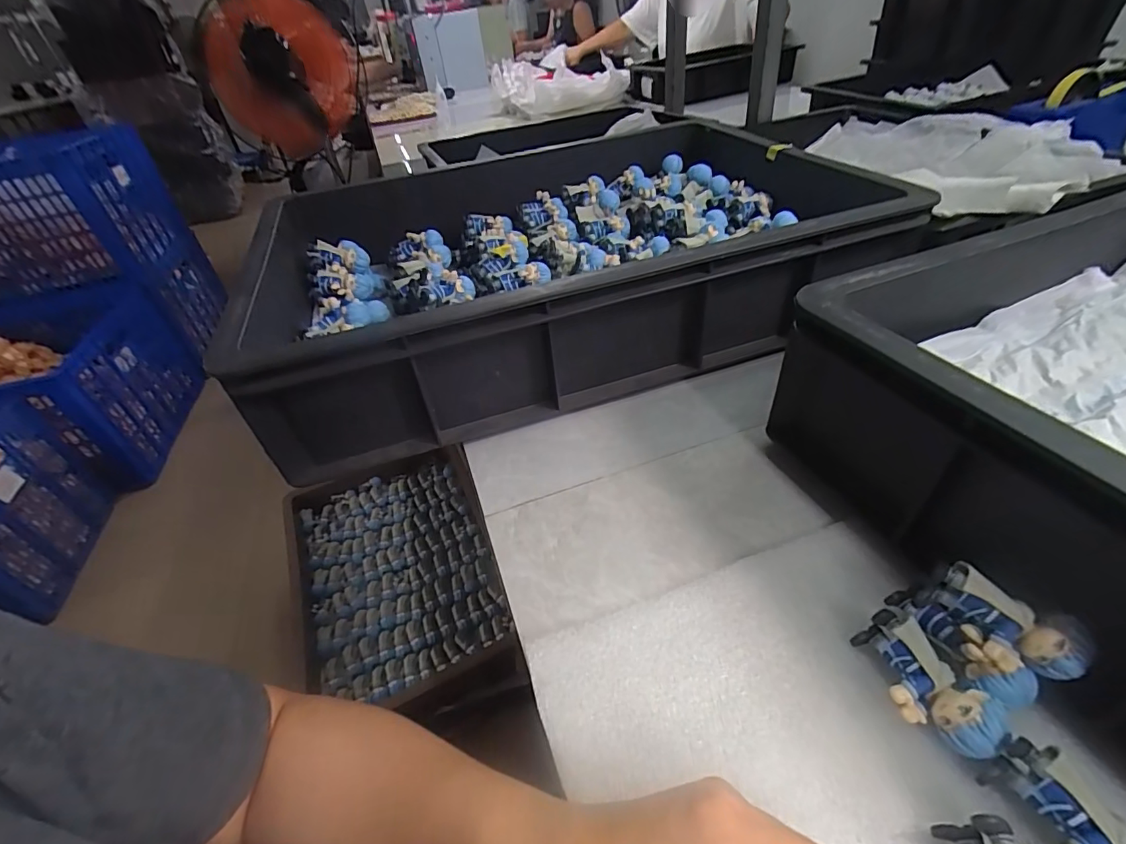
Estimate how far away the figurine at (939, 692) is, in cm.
23.3
